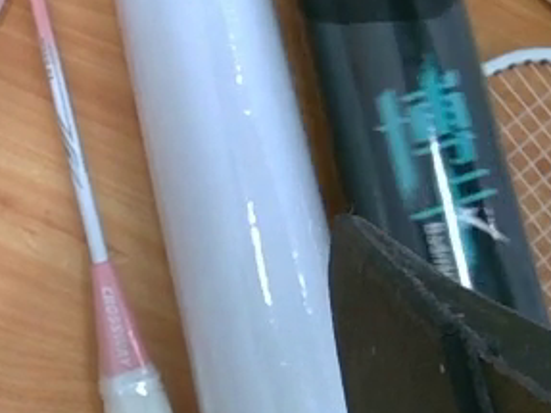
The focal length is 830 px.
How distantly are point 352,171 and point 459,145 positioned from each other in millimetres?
42

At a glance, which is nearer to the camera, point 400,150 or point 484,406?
point 484,406

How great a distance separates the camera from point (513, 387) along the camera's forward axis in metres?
0.082

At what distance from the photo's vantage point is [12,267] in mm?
334

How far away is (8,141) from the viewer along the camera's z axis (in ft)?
1.117

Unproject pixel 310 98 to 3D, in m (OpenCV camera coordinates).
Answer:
(0.014, -0.048, 0.368)

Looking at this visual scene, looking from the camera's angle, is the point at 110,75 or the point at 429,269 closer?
the point at 429,269

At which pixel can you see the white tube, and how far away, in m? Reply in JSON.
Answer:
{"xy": [225, 102], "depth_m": 0.315}

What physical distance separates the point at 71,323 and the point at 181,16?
0.133m

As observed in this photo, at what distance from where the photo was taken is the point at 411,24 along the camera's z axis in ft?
1.069

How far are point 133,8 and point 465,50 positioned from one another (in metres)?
0.131

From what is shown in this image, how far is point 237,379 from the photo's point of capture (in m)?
0.300

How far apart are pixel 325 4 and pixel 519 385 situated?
10.73 inches

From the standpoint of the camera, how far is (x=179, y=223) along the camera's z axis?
31.9 cm

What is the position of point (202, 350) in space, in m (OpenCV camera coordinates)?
(-0.028, 0.052, 0.309)

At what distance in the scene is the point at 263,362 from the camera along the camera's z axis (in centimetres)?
30.1

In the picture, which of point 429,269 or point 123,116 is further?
point 123,116

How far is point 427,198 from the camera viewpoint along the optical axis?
322mm
